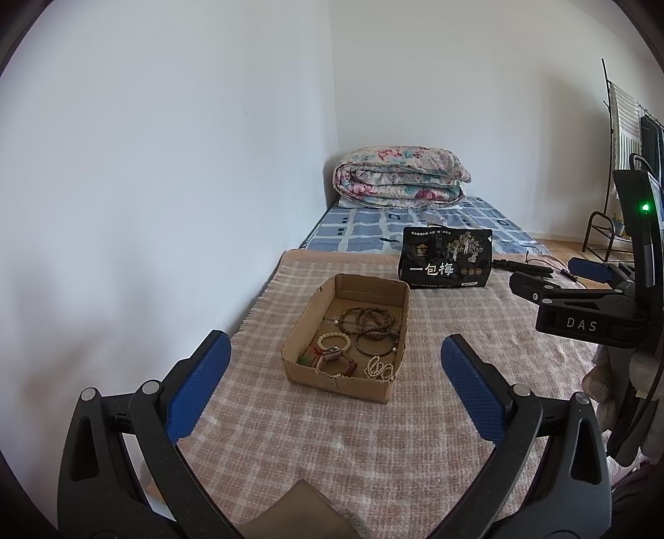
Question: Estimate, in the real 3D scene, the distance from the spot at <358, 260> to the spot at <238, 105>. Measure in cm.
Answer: Best guess: 53.3 centimeters.

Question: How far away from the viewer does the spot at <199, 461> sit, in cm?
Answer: About 23.3 centimeters.

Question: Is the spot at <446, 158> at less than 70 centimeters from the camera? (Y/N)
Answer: N

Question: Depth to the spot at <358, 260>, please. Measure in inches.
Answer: It's 29.8 inches away.

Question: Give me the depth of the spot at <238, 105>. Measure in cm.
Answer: I'd say 45.8 centimeters.

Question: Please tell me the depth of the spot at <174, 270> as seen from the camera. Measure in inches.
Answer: Estimated at 13.3 inches.

